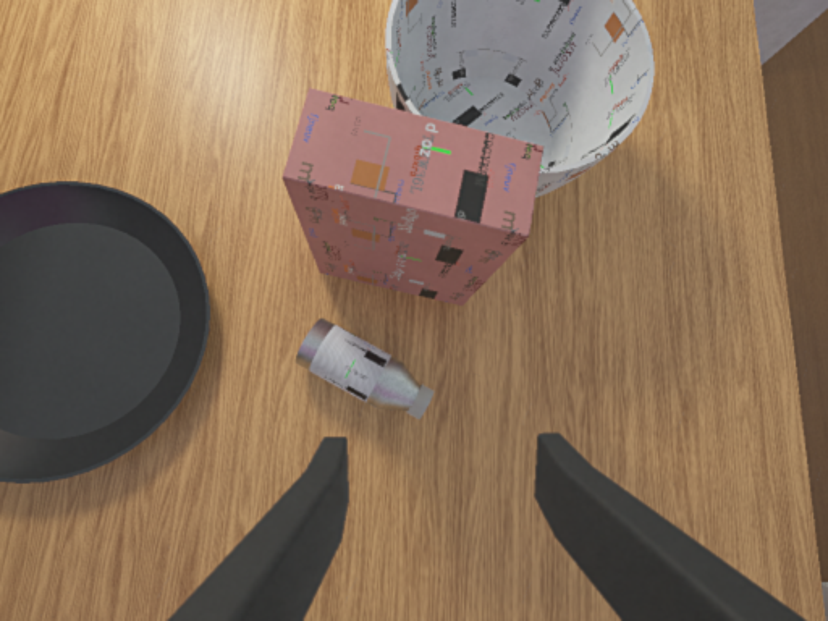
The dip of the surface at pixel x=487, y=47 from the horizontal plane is 71°.
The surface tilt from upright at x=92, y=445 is 59°.
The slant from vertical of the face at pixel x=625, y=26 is 4°.
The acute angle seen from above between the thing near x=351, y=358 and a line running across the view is 28°.
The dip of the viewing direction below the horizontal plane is 78°.
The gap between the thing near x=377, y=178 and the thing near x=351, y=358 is 0.05 m.
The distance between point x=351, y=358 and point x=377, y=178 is 0.18 m.
